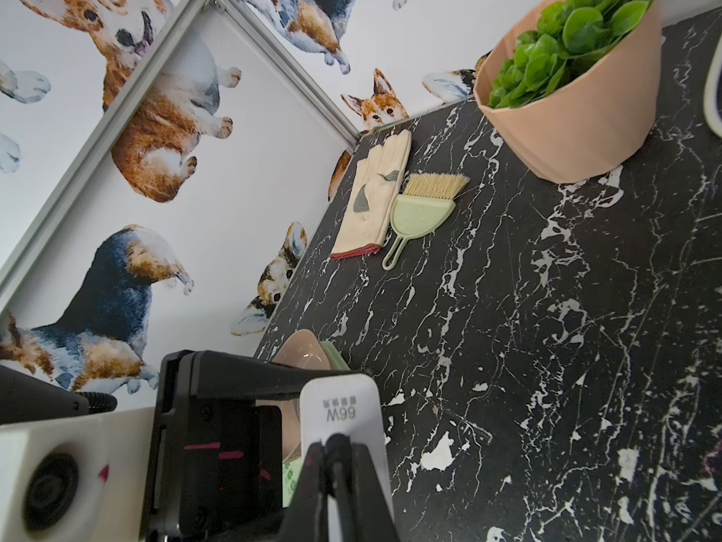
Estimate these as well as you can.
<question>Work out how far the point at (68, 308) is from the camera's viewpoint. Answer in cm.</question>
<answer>Roughly 53.9 centimeters.</answer>
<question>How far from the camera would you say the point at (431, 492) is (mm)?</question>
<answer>Around 301 millimeters.</answer>
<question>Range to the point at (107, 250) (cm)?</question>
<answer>Roughly 56.4 centimeters.</answer>
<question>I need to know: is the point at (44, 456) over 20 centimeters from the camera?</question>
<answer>Nope</answer>
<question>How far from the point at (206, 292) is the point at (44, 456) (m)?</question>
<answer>0.656 meters</answer>
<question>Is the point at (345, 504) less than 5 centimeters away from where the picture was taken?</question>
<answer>Nope</answer>
